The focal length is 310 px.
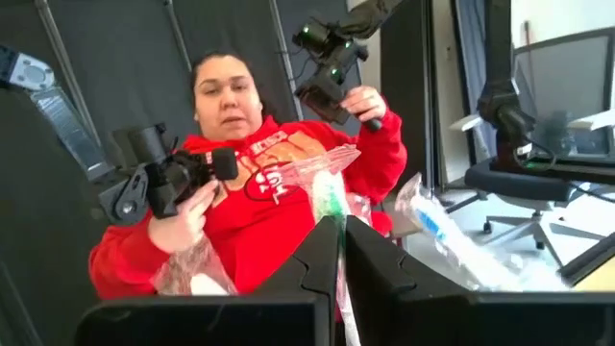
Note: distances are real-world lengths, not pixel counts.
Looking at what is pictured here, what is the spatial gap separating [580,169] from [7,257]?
209.6 cm

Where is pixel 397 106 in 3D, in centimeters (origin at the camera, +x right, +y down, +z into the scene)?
(76.4, -61.4, 285.3)

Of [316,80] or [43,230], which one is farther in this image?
[43,230]

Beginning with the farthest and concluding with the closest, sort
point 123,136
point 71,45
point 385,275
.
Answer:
point 71,45, point 123,136, point 385,275

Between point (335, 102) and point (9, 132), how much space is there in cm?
156.5

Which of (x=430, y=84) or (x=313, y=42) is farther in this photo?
(x=430, y=84)

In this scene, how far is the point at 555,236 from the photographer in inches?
64.61

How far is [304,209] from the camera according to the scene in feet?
2.060

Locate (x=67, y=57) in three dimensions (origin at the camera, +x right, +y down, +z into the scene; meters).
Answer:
(-1.056, -0.497, 1.318)

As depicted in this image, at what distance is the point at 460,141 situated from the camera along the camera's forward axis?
281.8 cm

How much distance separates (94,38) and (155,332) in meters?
1.725

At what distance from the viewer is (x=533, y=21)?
9.106 ft

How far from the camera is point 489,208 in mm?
2306

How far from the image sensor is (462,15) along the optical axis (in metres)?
2.288

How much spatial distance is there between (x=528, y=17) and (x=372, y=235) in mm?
3632

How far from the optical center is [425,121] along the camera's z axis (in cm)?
264.5

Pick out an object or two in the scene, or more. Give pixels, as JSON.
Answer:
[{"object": "clear wrapper", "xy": [328, 192]}]

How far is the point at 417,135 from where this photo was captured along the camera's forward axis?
9.020 feet
